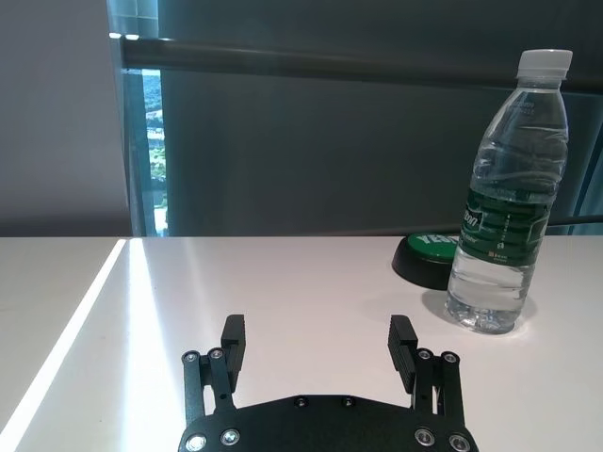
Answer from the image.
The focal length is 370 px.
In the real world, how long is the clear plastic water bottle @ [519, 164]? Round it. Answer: Roughly 22 cm.
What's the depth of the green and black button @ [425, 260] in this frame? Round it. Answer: Roughly 37 cm.
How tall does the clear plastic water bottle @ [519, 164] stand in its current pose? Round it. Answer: Roughly 21 cm.
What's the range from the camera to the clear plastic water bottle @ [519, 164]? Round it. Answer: Roughly 26 cm.
